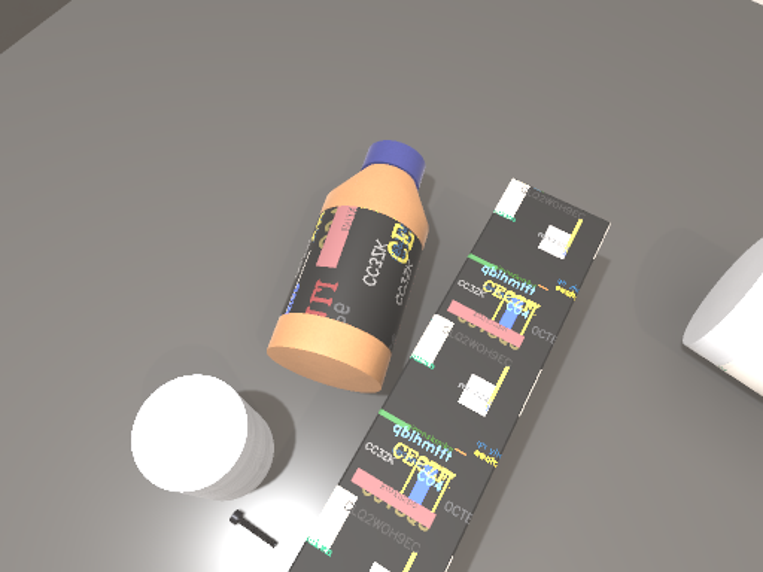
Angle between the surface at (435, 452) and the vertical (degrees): 90
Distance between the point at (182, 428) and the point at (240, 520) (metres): 0.060
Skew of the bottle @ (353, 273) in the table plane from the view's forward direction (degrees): 17
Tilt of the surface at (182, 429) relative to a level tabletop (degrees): 0
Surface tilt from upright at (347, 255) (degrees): 86
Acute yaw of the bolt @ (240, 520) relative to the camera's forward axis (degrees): 58
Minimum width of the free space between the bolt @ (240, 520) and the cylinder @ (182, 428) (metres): 0.005
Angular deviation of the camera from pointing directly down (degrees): 24
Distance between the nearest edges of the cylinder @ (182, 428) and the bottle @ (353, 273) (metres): 0.021
